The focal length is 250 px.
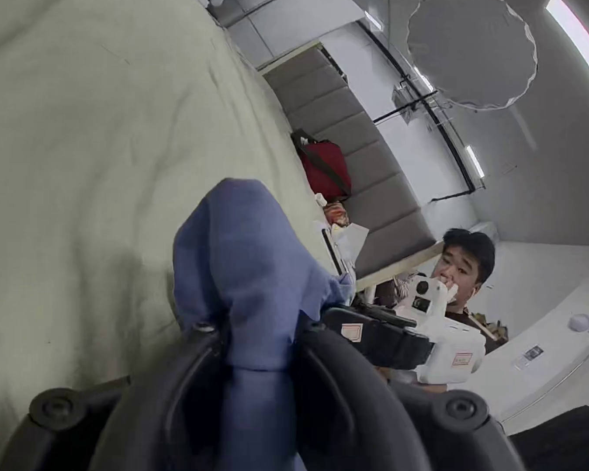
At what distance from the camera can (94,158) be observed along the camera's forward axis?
0.094m

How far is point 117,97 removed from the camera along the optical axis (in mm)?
120

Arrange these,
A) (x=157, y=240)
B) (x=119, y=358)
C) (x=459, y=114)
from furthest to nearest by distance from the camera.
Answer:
(x=459, y=114) > (x=157, y=240) > (x=119, y=358)

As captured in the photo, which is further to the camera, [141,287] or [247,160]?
[247,160]

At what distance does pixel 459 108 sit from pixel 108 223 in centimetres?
750.6

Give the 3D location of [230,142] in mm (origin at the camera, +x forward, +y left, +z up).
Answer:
(298, 81, 121)

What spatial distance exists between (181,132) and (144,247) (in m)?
0.126

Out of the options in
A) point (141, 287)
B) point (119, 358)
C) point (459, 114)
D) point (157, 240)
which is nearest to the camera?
point (119, 358)

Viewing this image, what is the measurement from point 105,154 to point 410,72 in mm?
7965

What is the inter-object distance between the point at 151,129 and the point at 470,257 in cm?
83.8

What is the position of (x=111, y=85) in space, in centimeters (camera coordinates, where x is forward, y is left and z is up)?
(11.6, 12.4, 10.1)

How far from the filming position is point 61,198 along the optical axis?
0.236 feet

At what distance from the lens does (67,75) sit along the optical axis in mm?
79

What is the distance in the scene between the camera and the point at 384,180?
942 millimetres

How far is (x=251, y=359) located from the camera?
78 mm

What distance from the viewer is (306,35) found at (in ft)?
6.972

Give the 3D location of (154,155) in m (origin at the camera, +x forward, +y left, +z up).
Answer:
(0.144, 0.095, 0.053)

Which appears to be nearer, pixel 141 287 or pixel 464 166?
pixel 141 287

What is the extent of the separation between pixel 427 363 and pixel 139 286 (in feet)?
0.844

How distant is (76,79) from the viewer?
0.086m

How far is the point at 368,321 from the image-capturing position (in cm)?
20.9

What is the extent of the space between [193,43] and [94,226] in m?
0.410

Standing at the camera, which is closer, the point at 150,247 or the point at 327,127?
the point at 150,247
